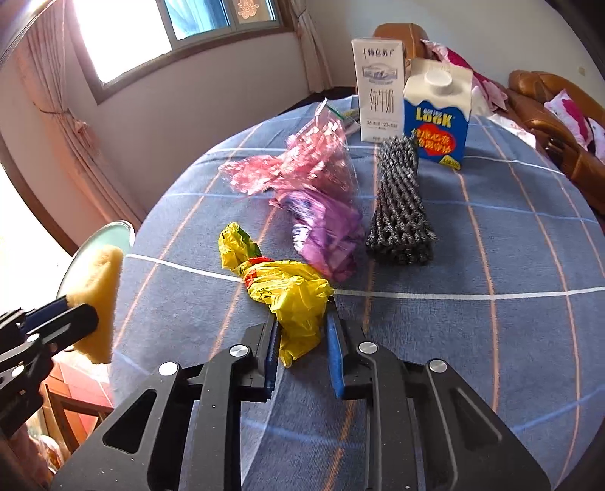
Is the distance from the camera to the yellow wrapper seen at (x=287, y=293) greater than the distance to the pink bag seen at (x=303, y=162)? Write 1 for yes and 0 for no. 0
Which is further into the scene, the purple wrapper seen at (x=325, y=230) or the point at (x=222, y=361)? the purple wrapper seen at (x=325, y=230)
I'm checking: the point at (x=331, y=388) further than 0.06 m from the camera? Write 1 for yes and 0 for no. 1
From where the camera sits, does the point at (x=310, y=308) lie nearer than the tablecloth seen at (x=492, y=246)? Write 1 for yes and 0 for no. 1
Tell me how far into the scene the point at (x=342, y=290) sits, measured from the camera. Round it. ~15 cm
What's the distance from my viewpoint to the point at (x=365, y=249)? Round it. ~16 cm
